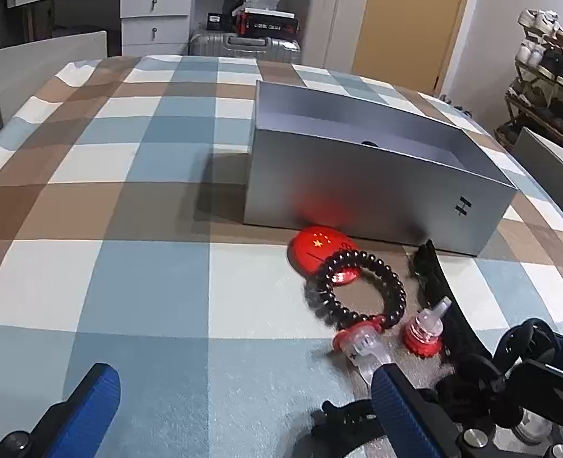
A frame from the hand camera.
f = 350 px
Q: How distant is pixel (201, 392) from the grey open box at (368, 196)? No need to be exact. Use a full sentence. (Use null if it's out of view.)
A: In the real scene, the grey open box at (368, 196) and pixel (201, 392) are separated by 142 millimetres, point to point.
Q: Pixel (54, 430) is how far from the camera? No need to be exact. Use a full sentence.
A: The distance from the camera to pixel (54, 430) comes out to 61 millimetres.
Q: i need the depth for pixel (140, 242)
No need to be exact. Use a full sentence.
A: Pixel (140, 242) has a depth from the camera of 187 millimetres.
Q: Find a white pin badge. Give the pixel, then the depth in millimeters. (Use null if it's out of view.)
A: null
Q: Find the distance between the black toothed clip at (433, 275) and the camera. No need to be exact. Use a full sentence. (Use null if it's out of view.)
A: The depth of the black toothed clip at (433, 275) is 194 millimetres.
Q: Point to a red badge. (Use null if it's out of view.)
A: (317, 249)
